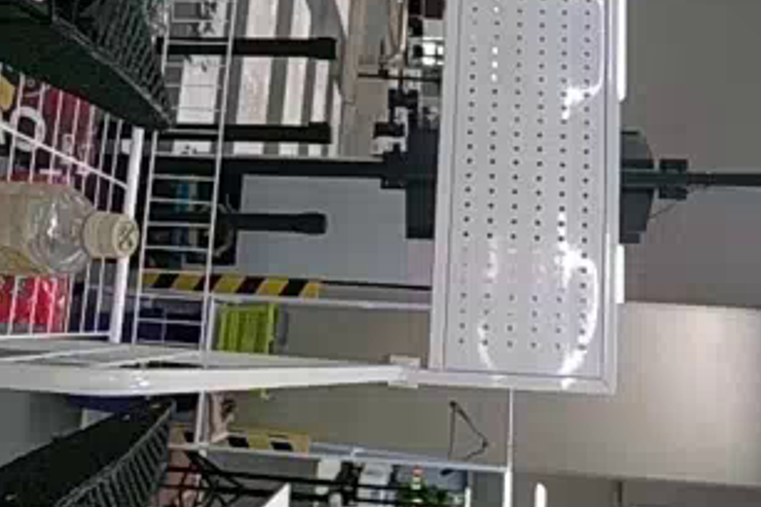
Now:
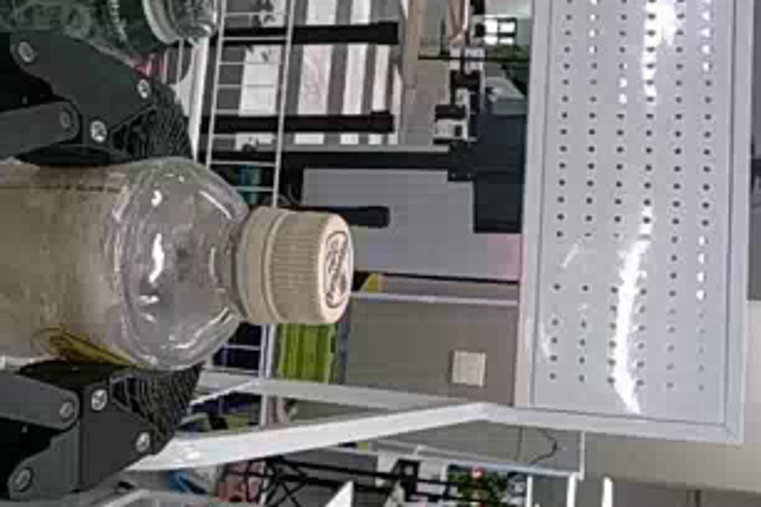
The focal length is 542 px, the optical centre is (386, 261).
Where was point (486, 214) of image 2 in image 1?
[417, 221]
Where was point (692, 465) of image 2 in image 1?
[609, 457]
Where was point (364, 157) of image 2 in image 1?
[301, 166]
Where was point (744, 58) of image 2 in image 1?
[615, 77]
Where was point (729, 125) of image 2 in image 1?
[603, 131]
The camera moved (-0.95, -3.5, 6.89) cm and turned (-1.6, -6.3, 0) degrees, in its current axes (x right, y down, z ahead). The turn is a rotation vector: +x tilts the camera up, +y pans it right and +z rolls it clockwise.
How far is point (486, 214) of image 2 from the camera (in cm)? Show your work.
Match in image 1: (417, 221)
Lens distortion: small
With the camera's turn undone = (417, 221) rotated by (1.6, 6.3, 0) degrees = (478, 205)
Shift in y = 205 - 214 = -9 px, too small to triangulate
Depth ≈ 151.6 cm
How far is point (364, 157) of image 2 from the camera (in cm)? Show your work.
Match in image 1: (301, 166)
Lens distortion: small
With the camera's turn undone = (301, 166) rotated by (1.6, 6.3, 0) degrees = (361, 151)
Shift in y = 151 - 157 = -6 px, too small to triangulate
Depth ≈ 148.3 cm
